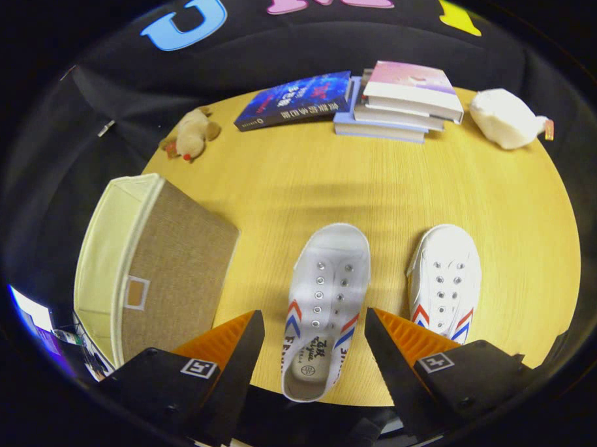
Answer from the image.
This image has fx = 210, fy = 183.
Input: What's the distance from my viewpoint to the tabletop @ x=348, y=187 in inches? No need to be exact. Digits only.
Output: 12
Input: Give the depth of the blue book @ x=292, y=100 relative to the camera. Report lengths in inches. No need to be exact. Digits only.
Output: 15
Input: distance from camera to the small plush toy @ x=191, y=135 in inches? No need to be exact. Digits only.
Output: 18
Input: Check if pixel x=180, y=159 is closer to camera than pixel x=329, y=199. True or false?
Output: false
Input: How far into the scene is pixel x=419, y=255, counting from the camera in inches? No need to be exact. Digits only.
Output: 8
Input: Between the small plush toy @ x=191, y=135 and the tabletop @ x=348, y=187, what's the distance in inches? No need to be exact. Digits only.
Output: 17
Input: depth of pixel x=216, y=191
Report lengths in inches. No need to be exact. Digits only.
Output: 16
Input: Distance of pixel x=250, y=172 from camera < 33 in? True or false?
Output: true
